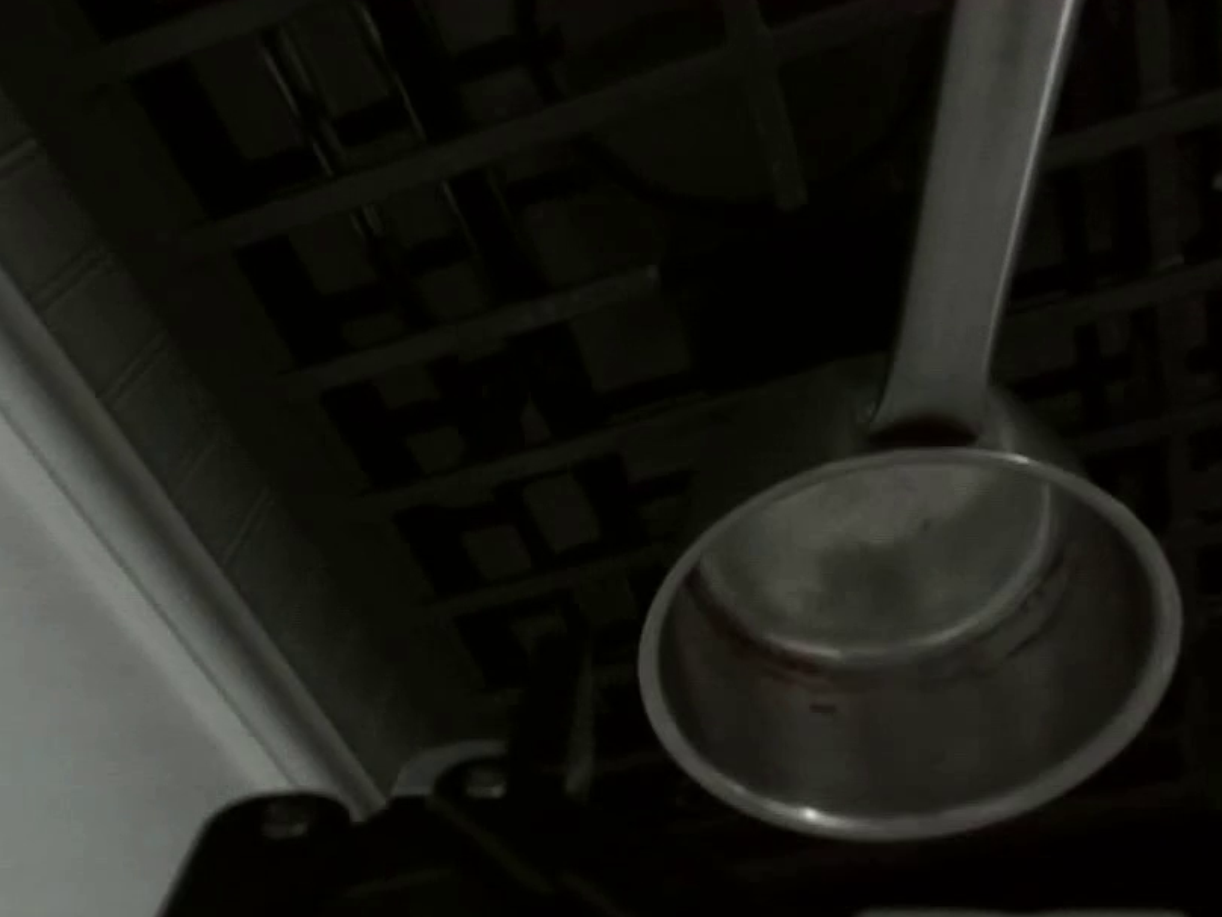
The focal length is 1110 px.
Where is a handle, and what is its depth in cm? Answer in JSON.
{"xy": [995, 44], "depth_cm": 20.2}
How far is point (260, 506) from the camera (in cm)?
51.6
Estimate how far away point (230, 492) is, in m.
0.499
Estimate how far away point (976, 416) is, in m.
0.279
